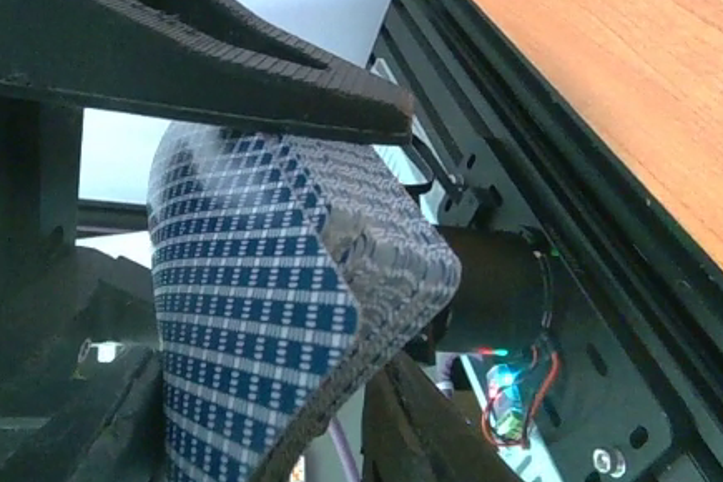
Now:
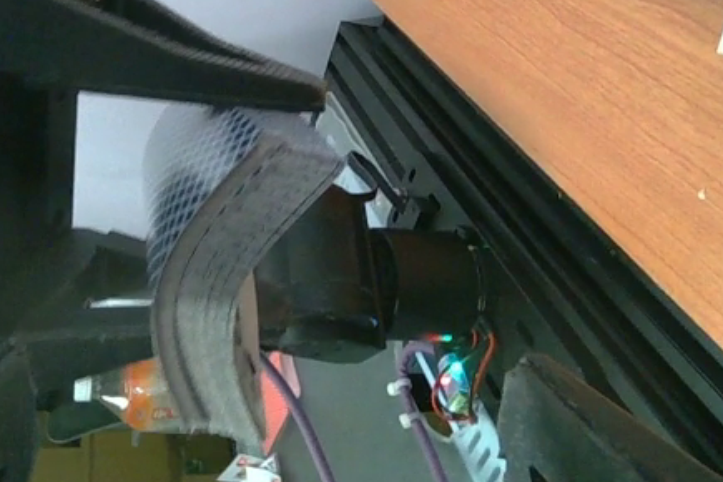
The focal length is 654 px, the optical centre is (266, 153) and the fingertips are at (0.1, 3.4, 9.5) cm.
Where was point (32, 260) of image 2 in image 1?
[16, 296]
